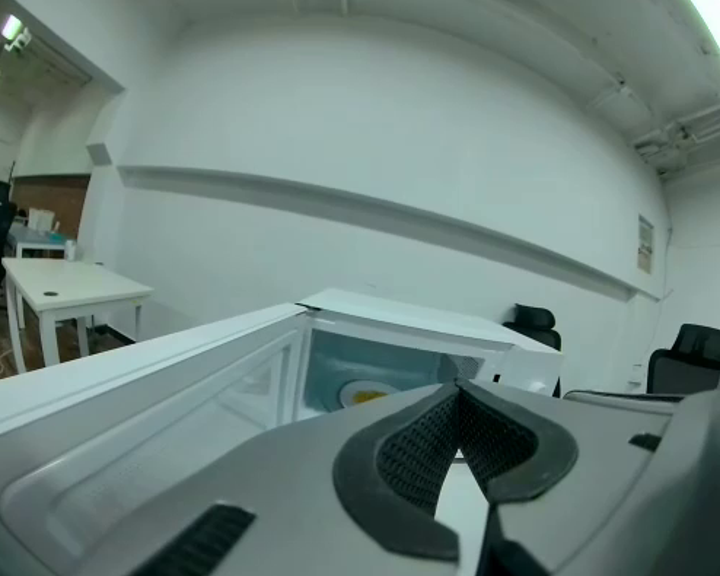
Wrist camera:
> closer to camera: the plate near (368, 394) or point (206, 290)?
The plate near (368, 394) is closer.
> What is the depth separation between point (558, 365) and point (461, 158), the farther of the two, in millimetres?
I'd say 900 mm.
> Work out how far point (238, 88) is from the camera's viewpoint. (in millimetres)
I'd say 1100 mm.
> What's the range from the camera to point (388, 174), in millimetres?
Maybe 1195 mm.
